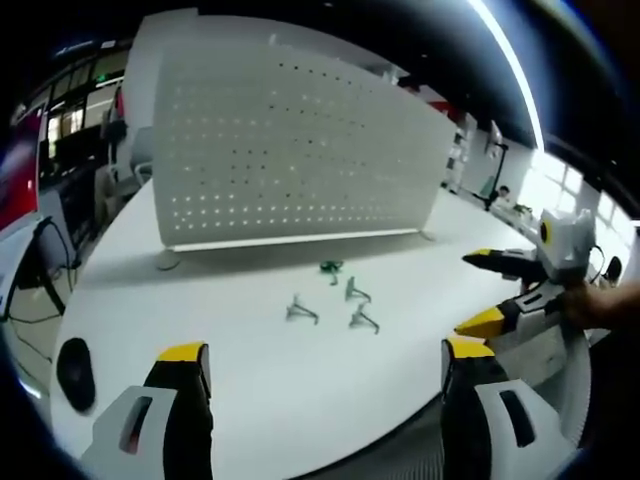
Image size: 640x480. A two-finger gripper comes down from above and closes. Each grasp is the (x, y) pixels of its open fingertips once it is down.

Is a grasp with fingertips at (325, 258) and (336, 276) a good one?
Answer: Yes

